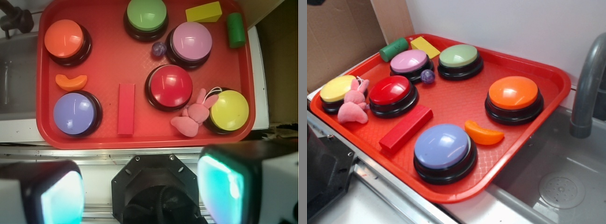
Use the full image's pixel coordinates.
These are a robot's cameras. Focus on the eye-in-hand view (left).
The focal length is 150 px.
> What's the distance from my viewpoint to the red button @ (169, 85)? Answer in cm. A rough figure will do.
26 centimetres
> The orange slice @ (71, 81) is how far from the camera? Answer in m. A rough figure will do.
0.28 metres
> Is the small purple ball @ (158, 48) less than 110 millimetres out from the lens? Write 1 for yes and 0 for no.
0
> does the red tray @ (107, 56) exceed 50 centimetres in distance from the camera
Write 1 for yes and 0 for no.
0
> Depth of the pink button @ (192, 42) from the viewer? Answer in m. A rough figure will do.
0.26 metres
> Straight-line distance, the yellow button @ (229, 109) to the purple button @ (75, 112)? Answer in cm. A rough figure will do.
26 centimetres
